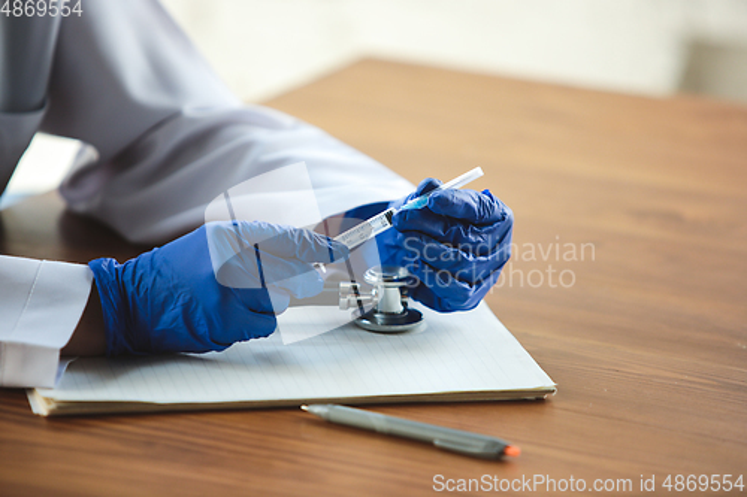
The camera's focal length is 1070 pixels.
**Question:** how long the notebook in real life
**Answer:** 11.5 inches.

**Question:** What's the minimum gripper opening that fits around the stethoscope?
**Answer:** 1.6 inches.

**Question:** Give me the range from the camera to the stethoscope.
**Answer:** 26.8 inches.

